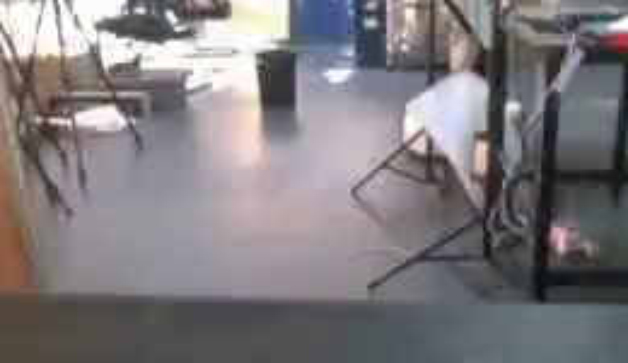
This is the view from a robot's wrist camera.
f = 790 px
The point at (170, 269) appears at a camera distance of 10 ft.
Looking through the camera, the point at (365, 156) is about 14 ft away.
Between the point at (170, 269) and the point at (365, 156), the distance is 5 ft.
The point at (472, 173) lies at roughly 11 ft from the camera.
